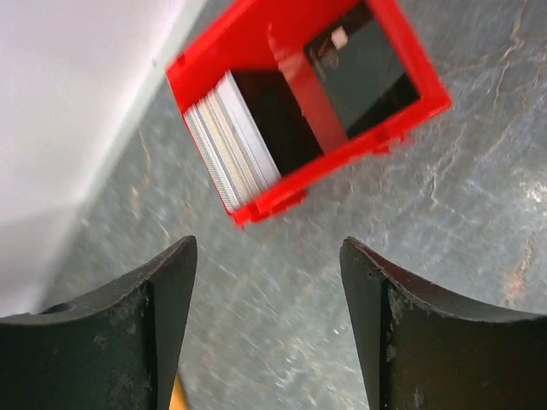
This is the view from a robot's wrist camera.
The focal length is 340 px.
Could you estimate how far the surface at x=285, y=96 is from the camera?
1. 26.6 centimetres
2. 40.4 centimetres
1. 26.6 centimetres
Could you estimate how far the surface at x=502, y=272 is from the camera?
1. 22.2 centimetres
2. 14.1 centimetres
1. 22.2 centimetres
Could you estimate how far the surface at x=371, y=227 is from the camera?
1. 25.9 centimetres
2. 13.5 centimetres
1. 25.9 centimetres
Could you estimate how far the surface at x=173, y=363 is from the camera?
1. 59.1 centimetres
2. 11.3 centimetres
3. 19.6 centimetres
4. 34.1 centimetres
2. 11.3 centimetres
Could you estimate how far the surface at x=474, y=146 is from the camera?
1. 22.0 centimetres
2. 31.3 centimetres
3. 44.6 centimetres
1. 22.0 centimetres
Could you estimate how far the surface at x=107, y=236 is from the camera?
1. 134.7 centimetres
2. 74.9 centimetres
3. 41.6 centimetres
3. 41.6 centimetres
